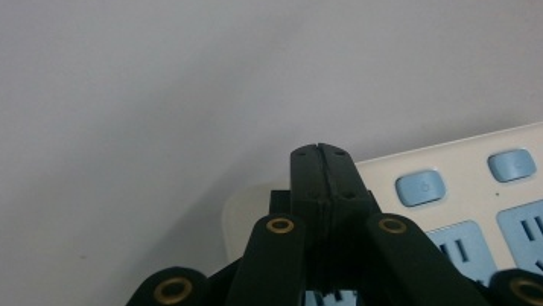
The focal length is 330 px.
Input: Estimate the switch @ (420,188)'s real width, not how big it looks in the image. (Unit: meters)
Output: Around 0.012 meters across.
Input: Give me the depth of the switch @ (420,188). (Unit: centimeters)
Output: It's about 12.7 centimeters away.
